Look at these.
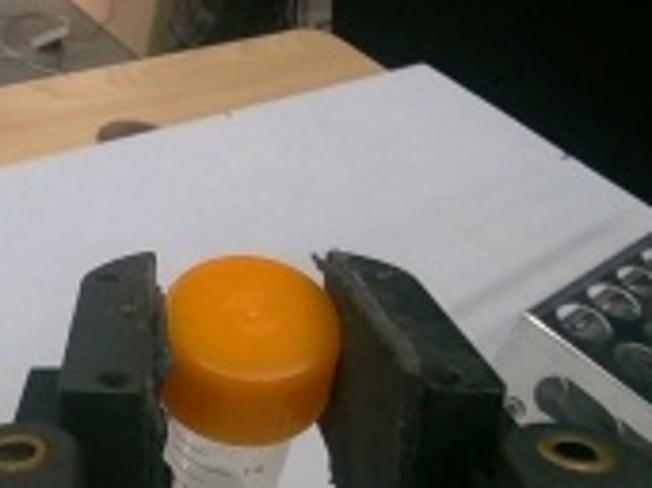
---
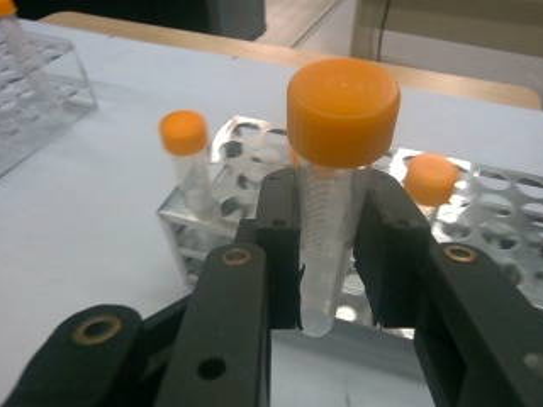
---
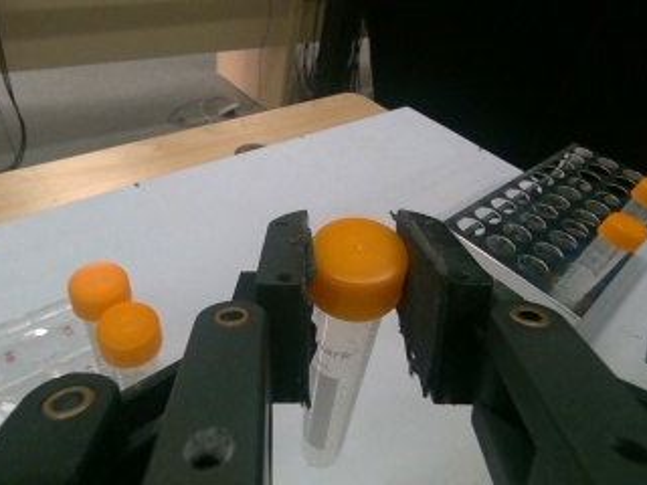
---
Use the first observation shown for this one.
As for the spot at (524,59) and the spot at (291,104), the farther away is the spot at (524,59).
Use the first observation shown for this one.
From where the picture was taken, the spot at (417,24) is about 1.4 m away.
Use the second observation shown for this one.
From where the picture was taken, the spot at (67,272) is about 0.3 m away.
